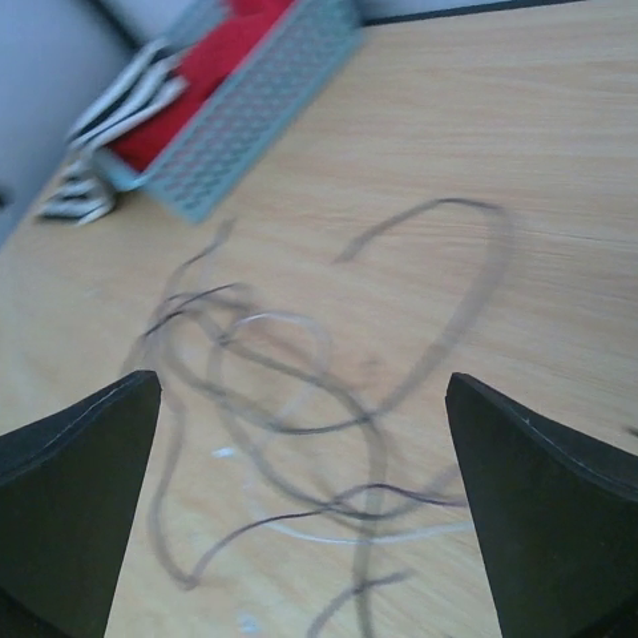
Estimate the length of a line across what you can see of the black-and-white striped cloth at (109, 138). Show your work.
Real span ≈ 26.3 cm
Opposite edges: (62, 218), (167, 43)
Span in pixels = √((167 - 62)² + (218 - 43)²) = 204 px
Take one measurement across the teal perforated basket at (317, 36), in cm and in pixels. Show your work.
Real span ≈ 27.7 cm
Opposite edges: (144, 190), (359, 27)
Span in pixels = √((359 - 144)² + (190 - 27)²) = 270 px
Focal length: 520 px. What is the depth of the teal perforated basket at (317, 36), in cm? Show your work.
Depth = focal length · real span / span in pixels = 520 · 27.7 / 270 = 53.3 cm
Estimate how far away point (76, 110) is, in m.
0.843
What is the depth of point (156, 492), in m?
0.405
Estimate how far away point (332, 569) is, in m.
0.311
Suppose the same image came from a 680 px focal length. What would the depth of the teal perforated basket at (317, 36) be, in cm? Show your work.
Depth = focal length · real span / span in pixels = 680 · 27.7 / 270 = 69.8 cm
